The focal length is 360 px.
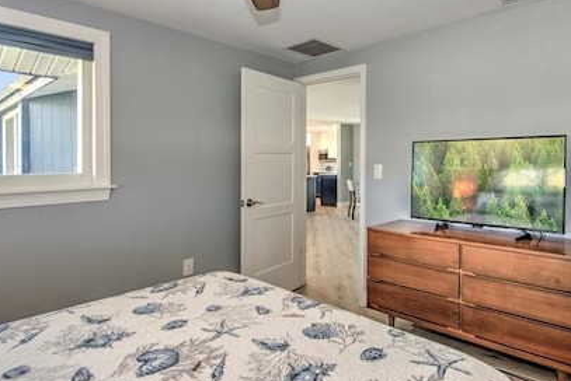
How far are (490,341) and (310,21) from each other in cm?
242

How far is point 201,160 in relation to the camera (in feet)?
10.5

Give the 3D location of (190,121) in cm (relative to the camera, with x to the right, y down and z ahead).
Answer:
(-74, -58, 311)

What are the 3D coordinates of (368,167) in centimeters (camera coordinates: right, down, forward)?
(76, -21, 317)

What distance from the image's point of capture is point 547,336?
1751 millimetres

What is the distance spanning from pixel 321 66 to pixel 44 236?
2.54m

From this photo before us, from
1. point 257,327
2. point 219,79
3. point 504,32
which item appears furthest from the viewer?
point 219,79

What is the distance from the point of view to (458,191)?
2.25 metres

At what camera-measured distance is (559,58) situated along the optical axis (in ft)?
6.45

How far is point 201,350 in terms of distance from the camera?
4.13 feet

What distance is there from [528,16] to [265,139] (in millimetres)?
2282

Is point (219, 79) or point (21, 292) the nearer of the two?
point (21, 292)

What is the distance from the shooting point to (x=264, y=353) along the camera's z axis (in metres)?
1.21

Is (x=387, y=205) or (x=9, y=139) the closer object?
(x=9, y=139)

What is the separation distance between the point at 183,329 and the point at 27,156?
183 centimetres

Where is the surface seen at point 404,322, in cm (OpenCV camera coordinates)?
(95, 103, 281)

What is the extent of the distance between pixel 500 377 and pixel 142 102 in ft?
9.01

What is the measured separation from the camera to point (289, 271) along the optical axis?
3.68 meters

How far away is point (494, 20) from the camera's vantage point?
224 centimetres

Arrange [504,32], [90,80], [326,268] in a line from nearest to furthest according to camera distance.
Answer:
1. [504,32]
2. [90,80]
3. [326,268]

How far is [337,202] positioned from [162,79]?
25.2ft

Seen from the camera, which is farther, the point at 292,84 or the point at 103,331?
the point at 292,84

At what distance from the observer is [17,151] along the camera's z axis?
256 cm
